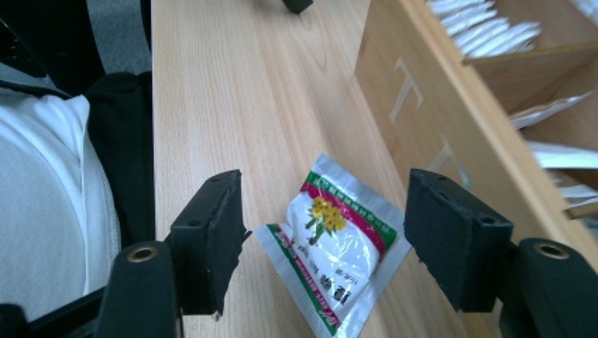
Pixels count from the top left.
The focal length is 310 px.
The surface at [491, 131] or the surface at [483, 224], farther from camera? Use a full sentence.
Between the surface at [491, 131] and the surface at [483, 224], the greater distance from the camera belongs to the surface at [491, 131].
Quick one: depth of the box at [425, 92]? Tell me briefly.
The box at [425, 92] sits 145 millimeters from the camera.
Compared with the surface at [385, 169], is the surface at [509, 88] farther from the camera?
no
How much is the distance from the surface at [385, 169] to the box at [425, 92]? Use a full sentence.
The distance of the surface at [385, 169] from the box at [425, 92] is about 58 millimeters.
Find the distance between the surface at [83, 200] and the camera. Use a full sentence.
Along the camera's viewing axis, the surface at [83, 200] is 181 millimeters out.
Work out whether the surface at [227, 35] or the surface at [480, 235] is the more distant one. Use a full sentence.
For the surface at [227, 35] versus the surface at [480, 235], the deeper object is the surface at [227, 35].
